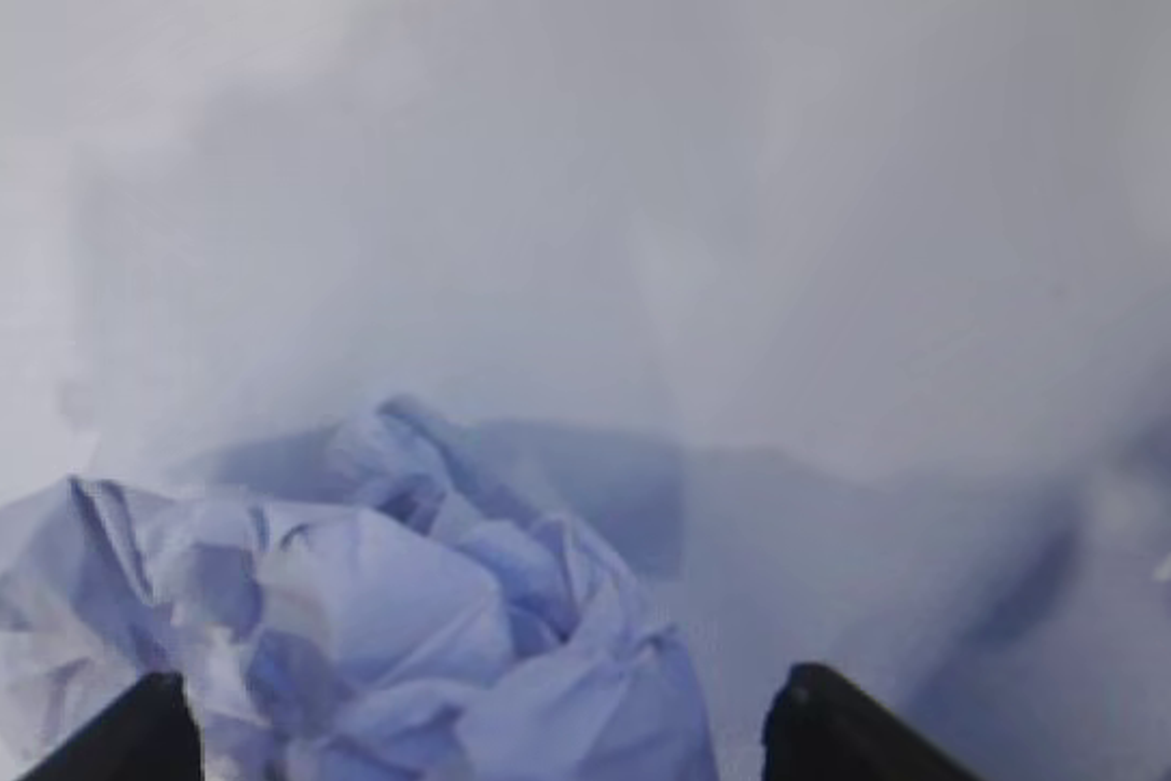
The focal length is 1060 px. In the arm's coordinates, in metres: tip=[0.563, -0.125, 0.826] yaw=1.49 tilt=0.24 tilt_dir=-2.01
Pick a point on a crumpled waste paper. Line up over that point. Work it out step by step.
Crumpled waste paper: at (441, 713)
Going straight down, the gripper lands at: (474, 698)
Offset right in the image ≈ 0.001 m
Offset up in the image ≈ 0.012 m
Image right, in the arm's axes = (cos(yaw), sin(yaw)) = (cos(1.49), sin(1.49)) = (0.081, 0.997)
Image up, in the arm's axes = (-sin(yaw), cos(yaw)) = (-0.997, 0.081)
Move = offset right × image right + offset up × image up = 0.001 × (0.081, 0.997) + 0.012 × (-0.997, 0.081) = (-0.012, 0.002) m
New position = tip + move = (0.563, -0.125) + (-0.012, 0.002) = (0.551, -0.123) m
Distance to move = √((-0.012)² + 0.002²) = 0.012 m
Lined up before the move (within 0.02 m)? 0.012 < 0.02, so yes
